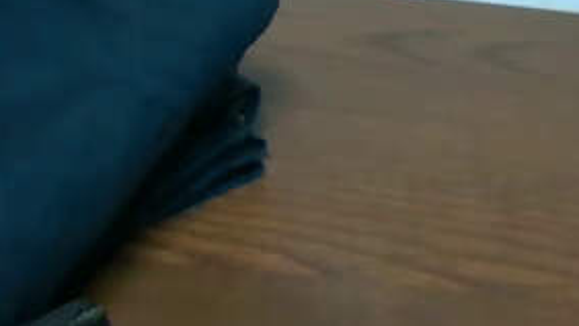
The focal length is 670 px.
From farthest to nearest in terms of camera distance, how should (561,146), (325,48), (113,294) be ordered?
(325,48)
(561,146)
(113,294)

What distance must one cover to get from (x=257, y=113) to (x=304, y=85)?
4.7 centimetres

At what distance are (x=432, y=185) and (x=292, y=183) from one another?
3.13 inches

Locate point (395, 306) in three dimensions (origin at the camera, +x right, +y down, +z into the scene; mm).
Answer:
(50, 67, 314)

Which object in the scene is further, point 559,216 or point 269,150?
point 269,150

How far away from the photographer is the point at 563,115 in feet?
1.43

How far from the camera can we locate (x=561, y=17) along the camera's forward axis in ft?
1.84

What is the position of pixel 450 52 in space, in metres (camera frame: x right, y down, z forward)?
(0.126, -0.087, 0.508)

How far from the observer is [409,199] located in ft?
1.22

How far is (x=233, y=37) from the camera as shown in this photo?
340mm

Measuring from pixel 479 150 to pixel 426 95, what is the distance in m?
0.07

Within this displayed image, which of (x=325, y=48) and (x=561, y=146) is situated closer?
(x=561, y=146)

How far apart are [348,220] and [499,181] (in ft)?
0.31

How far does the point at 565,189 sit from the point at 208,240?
20.3cm

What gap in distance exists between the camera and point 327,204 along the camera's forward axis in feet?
1.23

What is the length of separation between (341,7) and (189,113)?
0.29 metres

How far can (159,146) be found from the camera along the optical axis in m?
0.31

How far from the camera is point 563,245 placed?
1.112 feet

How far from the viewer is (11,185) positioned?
27.1cm

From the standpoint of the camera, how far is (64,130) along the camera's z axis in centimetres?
28.9

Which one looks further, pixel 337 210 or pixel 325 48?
pixel 325 48

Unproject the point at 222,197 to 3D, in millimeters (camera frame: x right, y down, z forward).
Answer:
(-34, 18, 380)

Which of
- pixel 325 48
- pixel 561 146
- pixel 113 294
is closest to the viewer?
pixel 113 294
